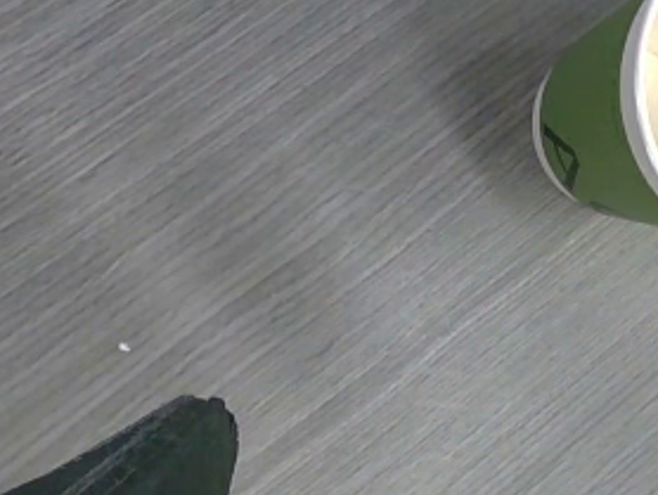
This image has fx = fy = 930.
The z-distance from the camera to the spot at pixel <69, 283> is 30.6 cm.
The spot at pixel <119, 207> sits 30.8 cm from the camera.
Of the spot at pixel <618, 55> and the spot at pixel <242, 320>, the camera is closer to the spot at pixel <618, 55>.
Along the camera's viewing axis, the spot at pixel <349, 181> is 31.7 cm out.
The spot at pixel <330, 406> sits 31.8 cm from the camera.
The 3D distance between the spot at pixel <119, 207> and the spot at pixel <299, 200> comes to 5.6 cm.
